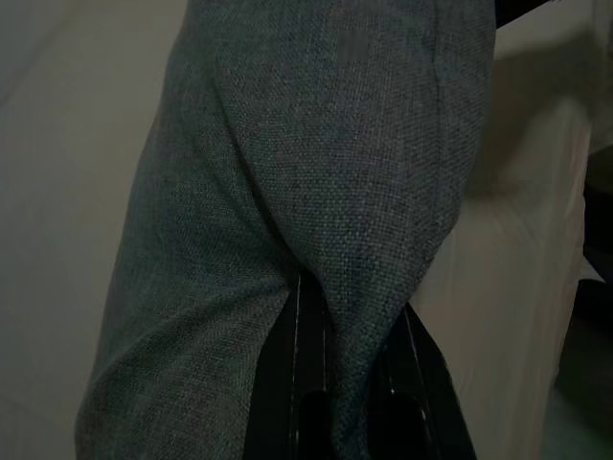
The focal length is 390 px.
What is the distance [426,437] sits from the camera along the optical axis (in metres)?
0.06

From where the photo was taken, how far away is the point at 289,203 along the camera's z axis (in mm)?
88

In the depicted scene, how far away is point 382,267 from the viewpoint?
7.3cm

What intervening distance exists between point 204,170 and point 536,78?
29.3 centimetres

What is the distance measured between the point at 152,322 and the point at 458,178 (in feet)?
0.31

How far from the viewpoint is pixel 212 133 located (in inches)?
4.60

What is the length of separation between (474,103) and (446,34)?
2.2 centimetres

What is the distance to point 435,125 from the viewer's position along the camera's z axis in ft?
0.29

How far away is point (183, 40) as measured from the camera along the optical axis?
0.14 metres

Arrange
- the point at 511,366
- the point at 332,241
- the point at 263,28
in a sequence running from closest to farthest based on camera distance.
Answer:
the point at 332,241 → the point at 263,28 → the point at 511,366

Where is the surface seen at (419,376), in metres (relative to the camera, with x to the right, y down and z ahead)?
(0.019, 0.025, 0.068)

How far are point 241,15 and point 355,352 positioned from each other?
0.10m

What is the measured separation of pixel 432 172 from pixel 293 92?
3.9cm

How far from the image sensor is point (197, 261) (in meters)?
0.12

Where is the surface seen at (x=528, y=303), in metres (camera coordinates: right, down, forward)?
(0.137, 0.044, 0.246)

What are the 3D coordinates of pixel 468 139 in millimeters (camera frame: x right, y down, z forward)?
(38, -22, 94)

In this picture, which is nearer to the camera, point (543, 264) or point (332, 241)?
point (332, 241)

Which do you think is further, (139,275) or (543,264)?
(543,264)

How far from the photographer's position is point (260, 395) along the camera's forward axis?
2.63 inches

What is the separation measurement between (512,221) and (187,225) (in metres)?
0.23

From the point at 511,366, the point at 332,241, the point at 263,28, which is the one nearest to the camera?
the point at 332,241

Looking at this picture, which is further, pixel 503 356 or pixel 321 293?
pixel 503 356

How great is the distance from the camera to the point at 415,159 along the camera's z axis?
0.08 m
